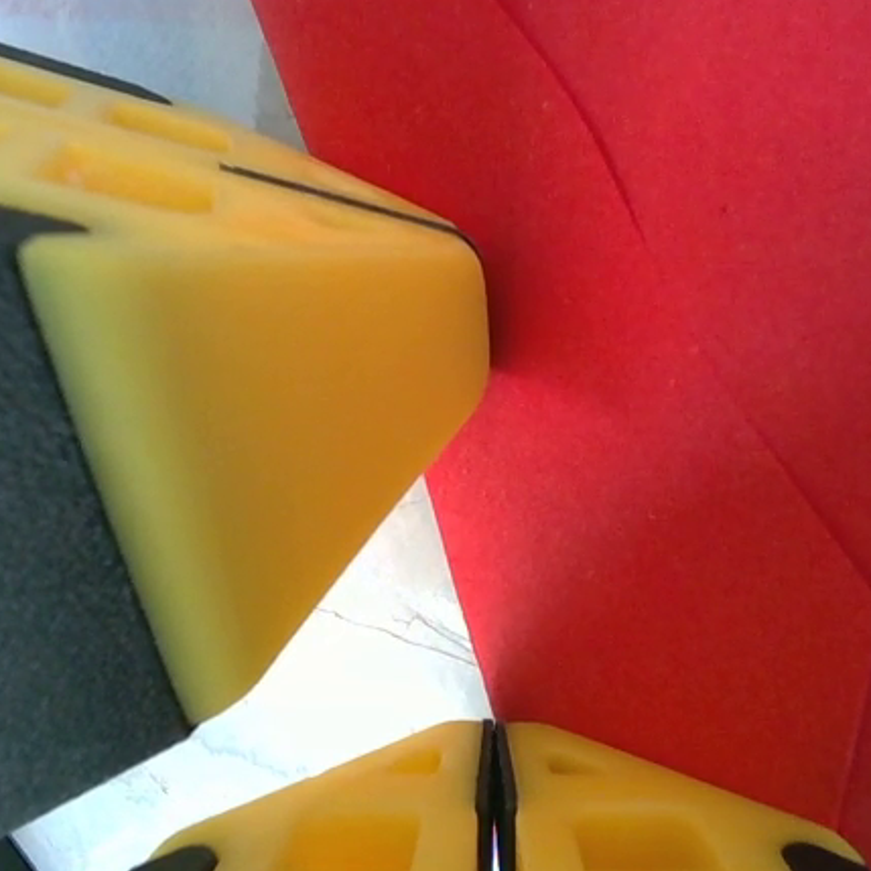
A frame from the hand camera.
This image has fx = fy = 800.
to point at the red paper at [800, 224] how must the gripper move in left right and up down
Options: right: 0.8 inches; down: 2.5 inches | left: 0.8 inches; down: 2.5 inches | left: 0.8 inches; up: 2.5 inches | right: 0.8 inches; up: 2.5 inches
right: 0.8 inches; up: 2.5 inches
